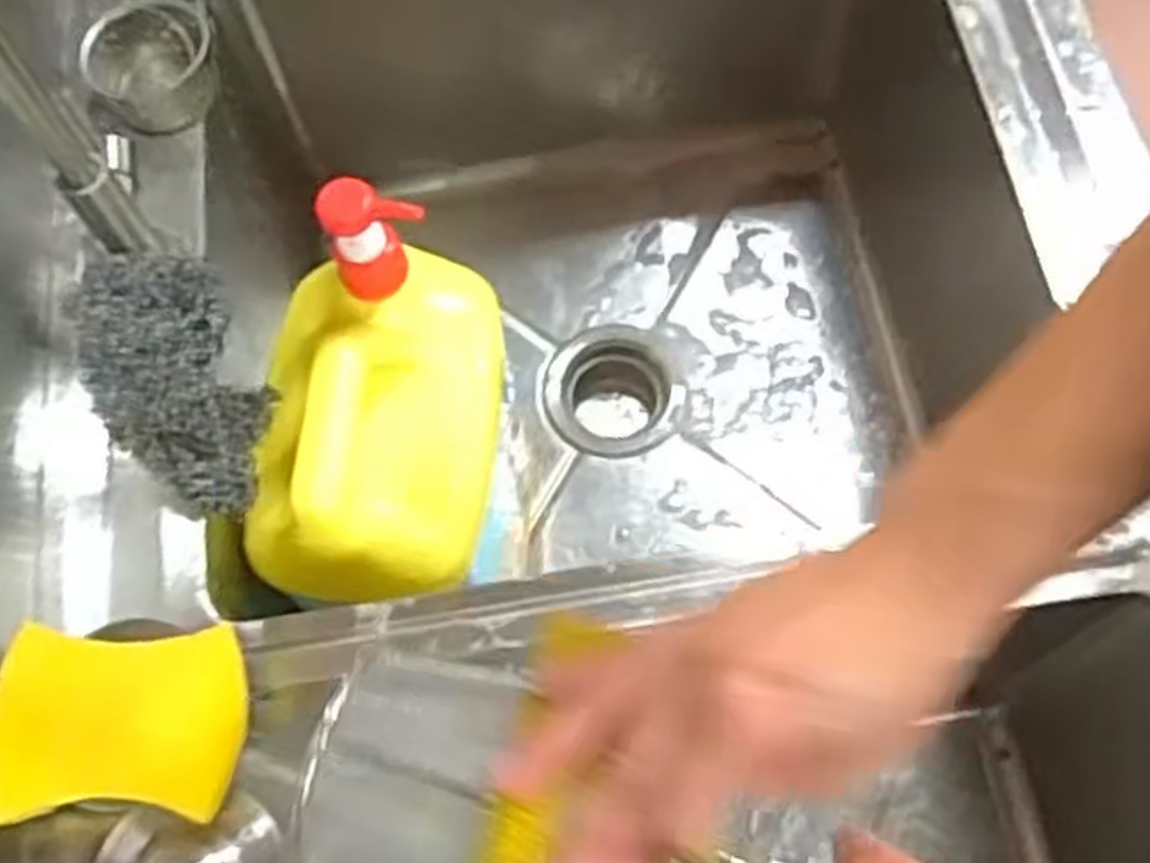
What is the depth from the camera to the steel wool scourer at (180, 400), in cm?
57.4
